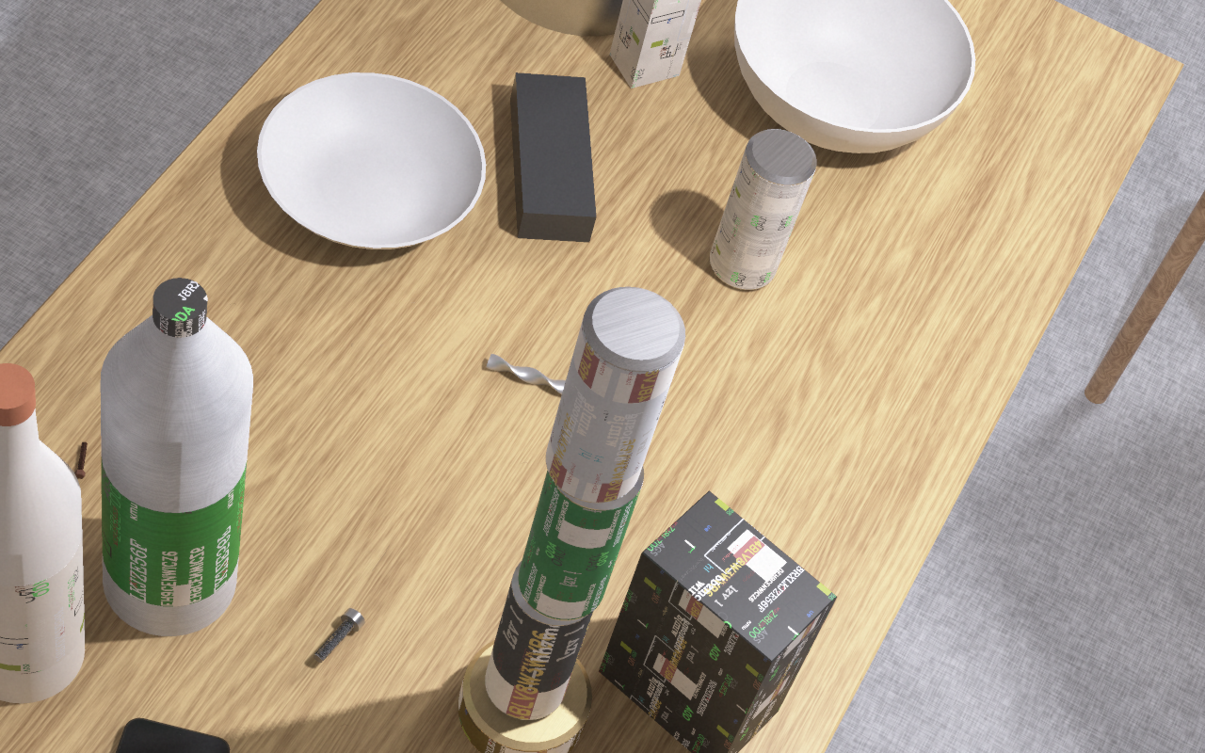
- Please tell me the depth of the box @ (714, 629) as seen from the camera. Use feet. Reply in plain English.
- From the lens, the box @ (714, 629) is about 4.6 feet away.
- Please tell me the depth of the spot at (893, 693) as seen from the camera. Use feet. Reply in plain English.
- From the lens, the spot at (893, 693) is about 8.0 feet away.
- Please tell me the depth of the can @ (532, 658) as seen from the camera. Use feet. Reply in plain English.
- From the lens, the can @ (532, 658) is about 4.6 feet away.
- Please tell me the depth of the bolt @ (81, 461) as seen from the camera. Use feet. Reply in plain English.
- From the lens, the bolt @ (81, 461) is about 5.1 feet away.
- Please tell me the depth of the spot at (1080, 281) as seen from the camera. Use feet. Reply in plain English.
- From the lens, the spot at (1080, 281) is about 9.2 feet away.
